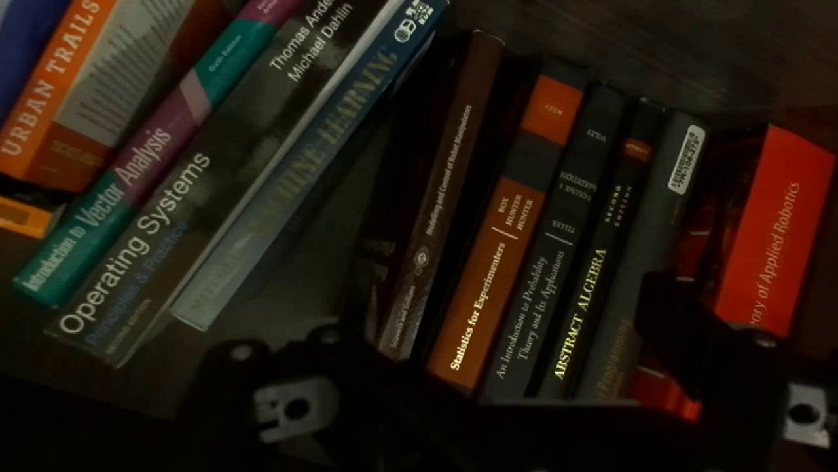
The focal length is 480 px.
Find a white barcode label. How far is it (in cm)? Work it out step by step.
Location: (685, 166)
Edge pixels: (675, 192), (698, 126)
Span in the image = √((698 - 675)² + (192 - 126)²) = 70 px
Real span ≈ 4.5 cm
Depth = focal length × real span / span in the image = 480 × 4.5 / 70 = 30.9 cm
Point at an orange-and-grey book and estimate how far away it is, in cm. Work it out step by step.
Location: (126, 44)
Edge pixels: (56, 29), (147, 108)
Span in the image = √((147 - 56)² + (108 - 29)²) = 121 px
Real span ≈ 5.6 cm
Depth = focal length × real span / span in the image = 480 × 5.6 / 121 = 22.2 cm
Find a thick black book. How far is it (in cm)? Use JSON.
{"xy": [545, 269], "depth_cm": 29.0}
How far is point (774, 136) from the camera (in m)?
0.28
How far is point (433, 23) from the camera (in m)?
0.27
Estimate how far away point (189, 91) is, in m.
0.24
